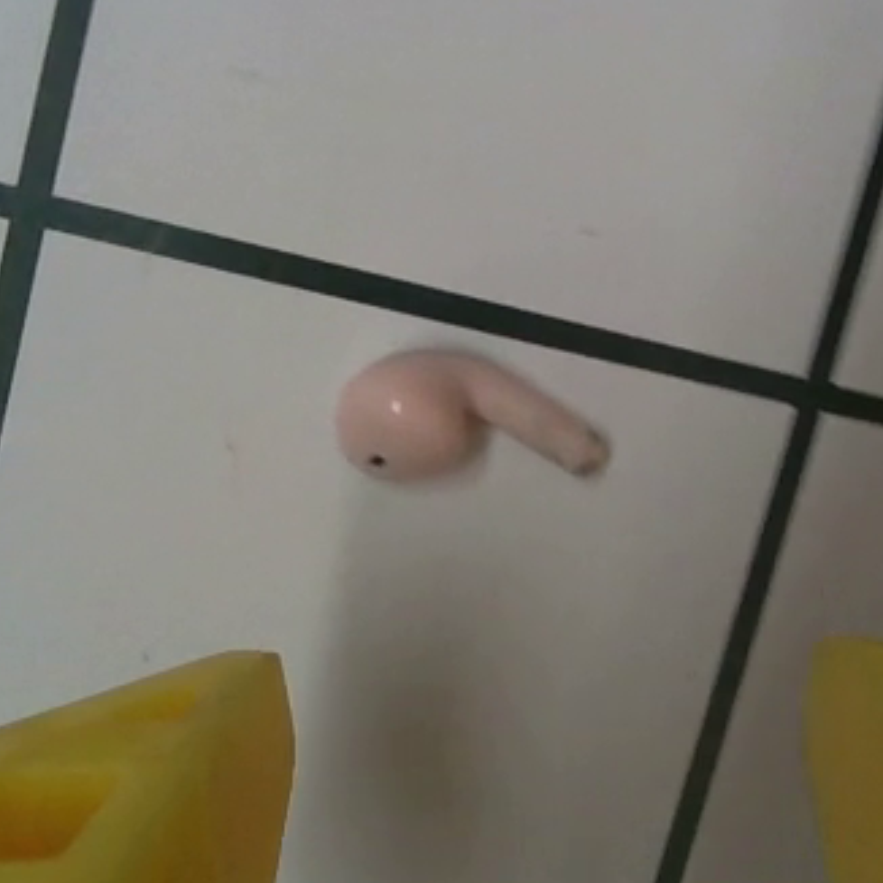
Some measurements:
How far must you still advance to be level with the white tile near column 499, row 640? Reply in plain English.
The white tile near column 499, row 640: 38 mm.
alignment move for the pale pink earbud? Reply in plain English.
The move is 15 mm left and 2 mm up.
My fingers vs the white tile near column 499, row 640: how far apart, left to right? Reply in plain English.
Around 5 mm left.
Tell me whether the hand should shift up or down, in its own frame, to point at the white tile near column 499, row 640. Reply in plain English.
In the end effector's frame, pointing straight at the white tile near column 499, row 640 requires the gripper to move down.
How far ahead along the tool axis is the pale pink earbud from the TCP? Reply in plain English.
43 mm from the fingertips.
